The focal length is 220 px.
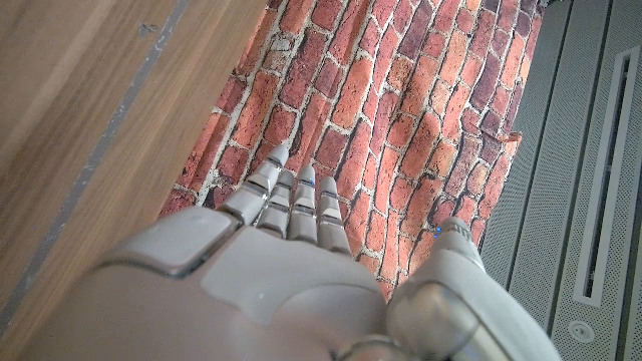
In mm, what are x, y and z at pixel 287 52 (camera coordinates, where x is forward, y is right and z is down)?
(541, -91, -305)

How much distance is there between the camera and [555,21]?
144.8cm

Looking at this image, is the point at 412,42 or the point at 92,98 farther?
the point at 412,42

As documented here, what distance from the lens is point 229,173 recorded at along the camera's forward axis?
1.763 feet

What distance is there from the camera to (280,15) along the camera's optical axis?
549 mm

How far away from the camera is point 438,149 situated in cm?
63.0

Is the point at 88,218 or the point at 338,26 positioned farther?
the point at 338,26

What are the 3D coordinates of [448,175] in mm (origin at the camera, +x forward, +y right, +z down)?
(641, 357, -33)

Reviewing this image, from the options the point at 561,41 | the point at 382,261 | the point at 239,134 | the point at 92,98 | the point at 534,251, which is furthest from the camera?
the point at 561,41

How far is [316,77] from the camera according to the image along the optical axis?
1.800 feet

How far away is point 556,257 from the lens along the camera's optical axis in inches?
41.09

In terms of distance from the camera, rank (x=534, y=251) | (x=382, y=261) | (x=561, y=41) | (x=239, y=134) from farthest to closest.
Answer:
1. (x=561, y=41)
2. (x=534, y=251)
3. (x=382, y=261)
4. (x=239, y=134)

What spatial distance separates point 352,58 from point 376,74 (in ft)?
0.280

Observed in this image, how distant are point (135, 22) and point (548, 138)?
1786 mm

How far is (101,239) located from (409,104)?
0.702m

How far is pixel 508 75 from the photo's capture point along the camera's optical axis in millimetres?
713

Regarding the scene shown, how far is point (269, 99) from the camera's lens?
21.18 inches

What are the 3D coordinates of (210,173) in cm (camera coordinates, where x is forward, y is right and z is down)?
(52.0, -26.7, -3.1)

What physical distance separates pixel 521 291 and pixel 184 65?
5.082ft

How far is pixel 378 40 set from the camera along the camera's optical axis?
23.47 inches

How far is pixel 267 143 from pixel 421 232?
0.499 meters

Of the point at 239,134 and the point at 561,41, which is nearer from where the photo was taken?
the point at 239,134

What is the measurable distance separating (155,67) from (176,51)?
0.041 meters
